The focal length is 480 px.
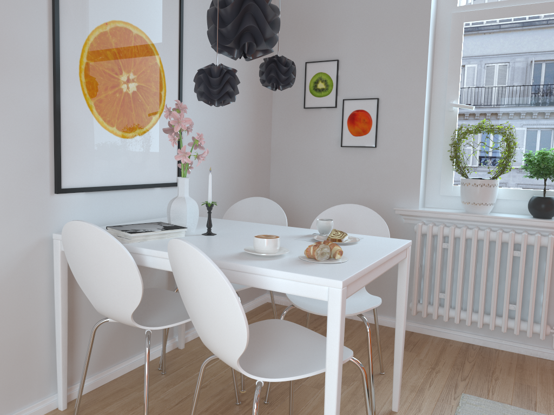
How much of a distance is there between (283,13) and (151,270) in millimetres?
2082

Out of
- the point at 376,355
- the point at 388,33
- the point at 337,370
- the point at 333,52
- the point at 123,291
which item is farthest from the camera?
the point at 333,52

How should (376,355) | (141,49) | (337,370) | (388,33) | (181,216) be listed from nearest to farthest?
(337,370), (181,216), (141,49), (376,355), (388,33)

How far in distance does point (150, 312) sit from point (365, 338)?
152cm

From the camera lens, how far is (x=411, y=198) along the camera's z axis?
309cm

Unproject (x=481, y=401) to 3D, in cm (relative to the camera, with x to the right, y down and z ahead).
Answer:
(102, 93, 223)

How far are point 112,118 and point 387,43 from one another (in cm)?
184

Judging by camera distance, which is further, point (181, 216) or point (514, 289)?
point (514, 289)

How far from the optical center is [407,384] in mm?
2391

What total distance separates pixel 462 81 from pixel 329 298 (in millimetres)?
2238

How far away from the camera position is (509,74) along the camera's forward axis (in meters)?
2.91

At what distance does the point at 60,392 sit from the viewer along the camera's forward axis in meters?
2.05

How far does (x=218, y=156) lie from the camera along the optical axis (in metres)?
3.01

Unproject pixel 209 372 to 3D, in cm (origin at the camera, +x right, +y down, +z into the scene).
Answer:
(-27, 88, 246)

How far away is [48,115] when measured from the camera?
6.44 ft

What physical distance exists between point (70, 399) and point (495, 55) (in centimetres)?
301

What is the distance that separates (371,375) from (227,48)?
1.47 meters

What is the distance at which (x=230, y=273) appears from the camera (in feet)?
5.12

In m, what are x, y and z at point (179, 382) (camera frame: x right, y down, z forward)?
(-0.40, 0.88, 2.35)

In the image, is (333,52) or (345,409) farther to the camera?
(333,52)

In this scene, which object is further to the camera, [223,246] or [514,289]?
[514,289]

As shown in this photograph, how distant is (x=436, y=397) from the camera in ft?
7.43

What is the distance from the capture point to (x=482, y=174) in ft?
9.92
